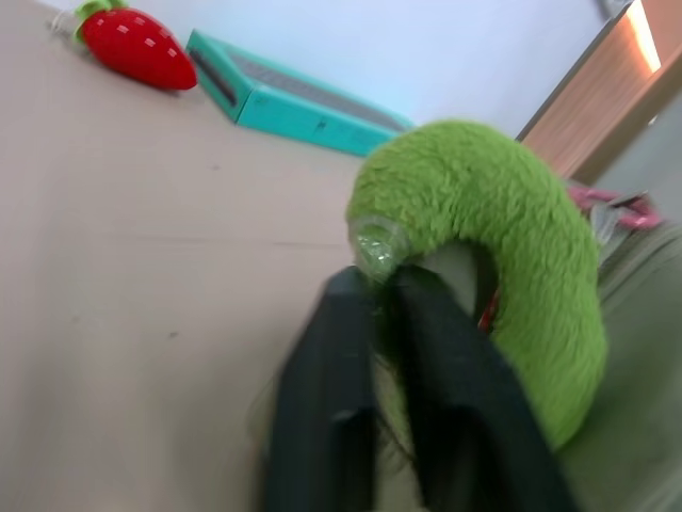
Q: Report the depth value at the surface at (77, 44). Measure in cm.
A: 40.4 centimeters.
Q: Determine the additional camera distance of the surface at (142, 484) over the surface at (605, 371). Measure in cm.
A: 3.6 centimeters.
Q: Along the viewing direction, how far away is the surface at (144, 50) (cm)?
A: 39.0 centimeters.
